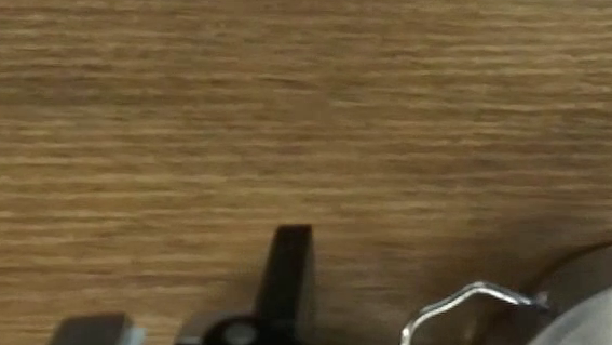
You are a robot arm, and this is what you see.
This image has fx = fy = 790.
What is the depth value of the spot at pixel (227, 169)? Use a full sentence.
Along the camera's viewing axis, the spot at pixel (227, 169) is 20.1 cm out.
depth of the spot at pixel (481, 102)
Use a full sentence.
The z-distance from the camera to the spot at pixel (481, 102) is 19.5 cm.
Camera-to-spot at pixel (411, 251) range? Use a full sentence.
Judging by eye, the spot at pixel (411, 251) is 20.7 cm from the camera.
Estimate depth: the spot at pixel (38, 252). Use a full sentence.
The spot at pixel (38, 252) is at a depth of 20.8 cm.
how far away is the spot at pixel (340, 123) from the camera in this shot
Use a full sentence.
The camera is separated from the spot at pixel (340, 123) by 19.7 cm.
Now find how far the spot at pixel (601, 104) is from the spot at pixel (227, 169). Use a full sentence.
Taking depth into account, the spot at pixel (227, 169) and the spot at pixel (601, 104) are 9.6 cm apart.
